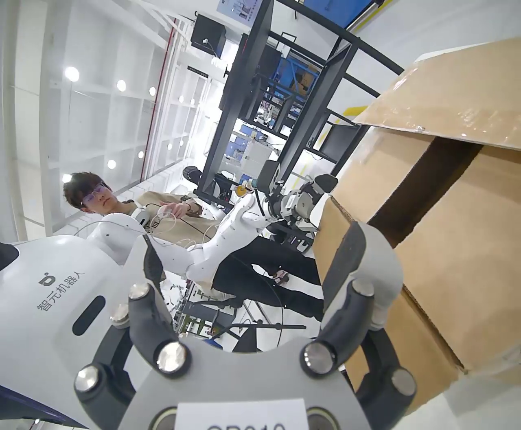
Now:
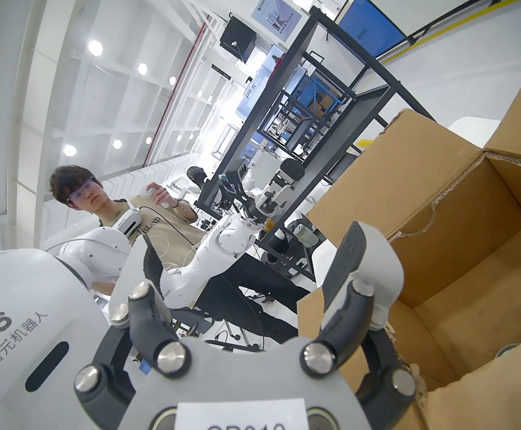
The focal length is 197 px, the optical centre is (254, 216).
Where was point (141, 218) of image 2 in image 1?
[149, 215]
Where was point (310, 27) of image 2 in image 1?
[267, 6]
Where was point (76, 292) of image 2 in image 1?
[104, 260]
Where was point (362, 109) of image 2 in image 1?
[332, 73]
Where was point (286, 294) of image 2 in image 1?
[296, 263]
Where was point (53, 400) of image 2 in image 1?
[96, 345]
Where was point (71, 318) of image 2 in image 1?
[104, 278]
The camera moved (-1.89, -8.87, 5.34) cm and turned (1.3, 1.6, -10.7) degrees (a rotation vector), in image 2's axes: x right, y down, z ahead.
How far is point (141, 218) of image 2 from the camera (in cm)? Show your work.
Same point in image 1: (149, 215)
Lens distortion: small
Corrected for the turn = (149, 215) rotated by (-1.3, -1.6, 10.7) degrees = (144, 199)
Parallax in y = 199 - 218 = -19 px
Pixels from centre = 199 - 216 = -17 px
Depth = (focal length × move down - pixels from centre × move ahead) / parallax = (197 × (-8.87) - (-17) × 5.34) / (-19) = (-1747.39 - (-90.78)) / (-19) = -1656.61 / (-19) = 87.2 cm
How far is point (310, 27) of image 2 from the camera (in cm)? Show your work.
Same point in image 1: (267, 6)
Lens distortion: too large to triangulate
Estimated depth ≈ 56.0 cm
